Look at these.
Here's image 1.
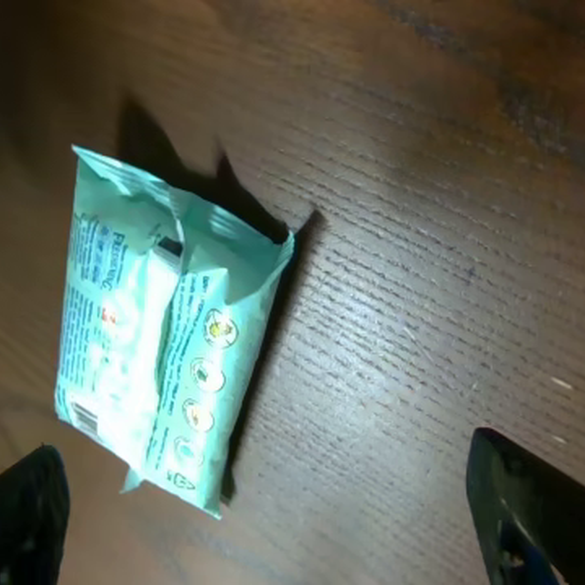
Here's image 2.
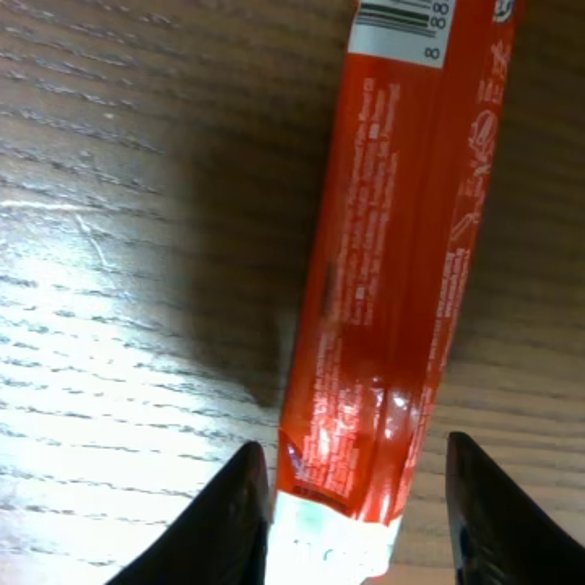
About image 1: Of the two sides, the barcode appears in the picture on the left.
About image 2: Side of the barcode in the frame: right.
